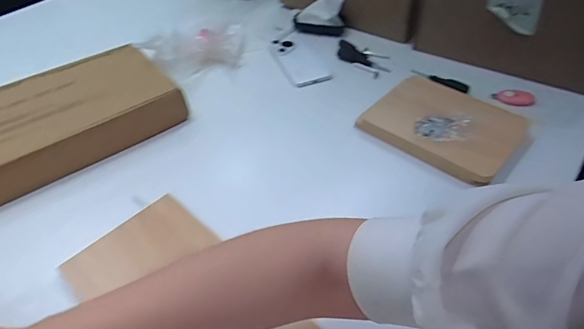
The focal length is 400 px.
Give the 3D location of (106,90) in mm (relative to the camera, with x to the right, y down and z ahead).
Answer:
(-282, -112, 610)

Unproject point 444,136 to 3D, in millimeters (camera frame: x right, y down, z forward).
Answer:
(217, -40, 570)

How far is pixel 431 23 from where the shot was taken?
0.875 metres

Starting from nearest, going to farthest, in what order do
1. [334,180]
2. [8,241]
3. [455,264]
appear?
[455,264] < [8,241] < [334,180]

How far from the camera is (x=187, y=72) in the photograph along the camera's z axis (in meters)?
0.732

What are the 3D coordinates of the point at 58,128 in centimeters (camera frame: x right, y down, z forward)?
(-33.2, -5.1, 57.0)

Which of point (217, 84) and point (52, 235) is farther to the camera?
point (217, 84)

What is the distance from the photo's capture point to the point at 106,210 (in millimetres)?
523

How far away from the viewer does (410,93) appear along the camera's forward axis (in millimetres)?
656

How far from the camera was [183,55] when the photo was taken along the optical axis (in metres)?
0.738

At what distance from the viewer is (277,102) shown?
72.6 centimetres

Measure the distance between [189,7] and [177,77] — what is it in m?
0.517

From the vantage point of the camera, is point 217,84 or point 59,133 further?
point 217,84

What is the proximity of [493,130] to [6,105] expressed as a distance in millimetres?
722

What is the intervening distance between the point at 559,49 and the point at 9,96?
3.183 ft

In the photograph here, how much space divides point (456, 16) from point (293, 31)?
0.343 m

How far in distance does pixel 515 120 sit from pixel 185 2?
92.2 centimetres

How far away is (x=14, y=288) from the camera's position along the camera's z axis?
0.457 meters

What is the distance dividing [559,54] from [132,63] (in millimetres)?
797

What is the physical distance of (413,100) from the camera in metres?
0.644

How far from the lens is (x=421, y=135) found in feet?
1.889

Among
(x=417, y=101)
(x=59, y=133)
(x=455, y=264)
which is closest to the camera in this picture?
(x=455, y=264)

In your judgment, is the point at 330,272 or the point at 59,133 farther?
the point at 59,133
